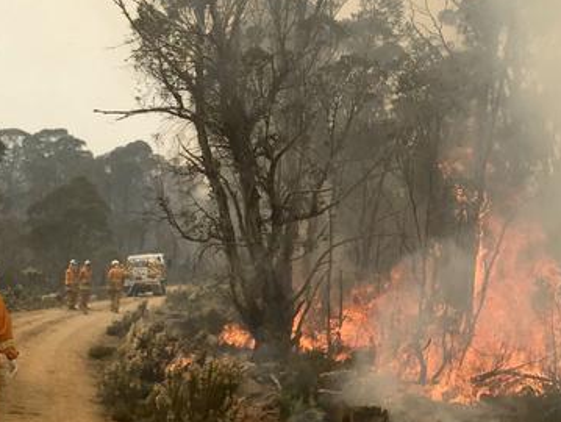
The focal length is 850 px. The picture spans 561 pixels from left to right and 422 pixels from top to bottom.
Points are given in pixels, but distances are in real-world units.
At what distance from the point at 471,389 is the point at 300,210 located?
502 cm

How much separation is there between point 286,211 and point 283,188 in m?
2.38

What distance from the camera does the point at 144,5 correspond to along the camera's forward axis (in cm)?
1607

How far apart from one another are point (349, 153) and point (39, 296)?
1581 centimetres

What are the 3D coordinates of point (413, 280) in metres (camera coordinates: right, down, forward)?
(3.69, 1.94, 23.56)

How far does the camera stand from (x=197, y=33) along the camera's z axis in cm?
1616

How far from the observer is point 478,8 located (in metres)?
24.4

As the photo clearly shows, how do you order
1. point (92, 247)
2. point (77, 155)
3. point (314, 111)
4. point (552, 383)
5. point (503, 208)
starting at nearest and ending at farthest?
1. point (552, 383)
2. point (314, 111)
3. point (503, 208)
4. point (92, 247)
5. point (77, 155)

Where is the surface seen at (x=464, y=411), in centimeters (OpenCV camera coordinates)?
(287, 313, 1314)

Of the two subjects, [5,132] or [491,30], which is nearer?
[491,30]

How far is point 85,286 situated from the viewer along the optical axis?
26.6 m

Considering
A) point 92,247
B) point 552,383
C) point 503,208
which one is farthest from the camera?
point 92,247

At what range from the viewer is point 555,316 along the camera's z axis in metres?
20.3

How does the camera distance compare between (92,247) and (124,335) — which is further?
(92,247)

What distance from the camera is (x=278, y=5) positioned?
1782 cm

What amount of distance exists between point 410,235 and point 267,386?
41.7ft

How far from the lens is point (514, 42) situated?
2413 centimetres

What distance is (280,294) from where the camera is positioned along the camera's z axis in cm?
1659

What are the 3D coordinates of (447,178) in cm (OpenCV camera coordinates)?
(454, -87, 2314)

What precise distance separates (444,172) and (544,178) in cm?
277

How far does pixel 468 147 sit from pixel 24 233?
3260 cm

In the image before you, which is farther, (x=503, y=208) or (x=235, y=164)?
(x=503, y=208)

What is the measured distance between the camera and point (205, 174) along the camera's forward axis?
16072 millimetres
